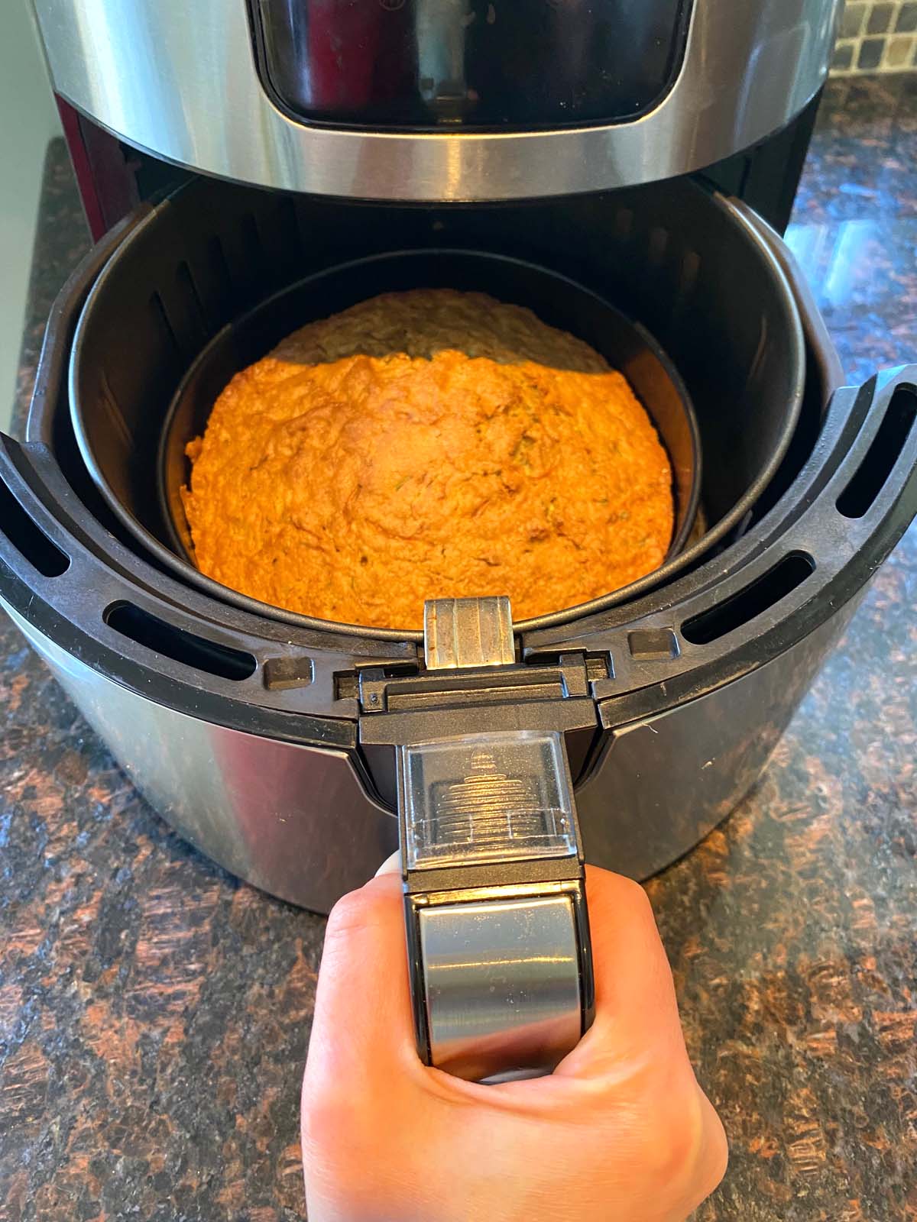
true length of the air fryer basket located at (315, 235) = 25.3 cm
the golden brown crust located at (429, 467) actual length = 16.6 cm
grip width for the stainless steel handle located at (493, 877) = 3.8 cm
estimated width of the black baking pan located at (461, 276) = 17.9 cm
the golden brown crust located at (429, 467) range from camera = 43.7 cm
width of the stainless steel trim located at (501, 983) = 3.8 cm
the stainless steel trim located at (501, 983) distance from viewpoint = 26.5 cm
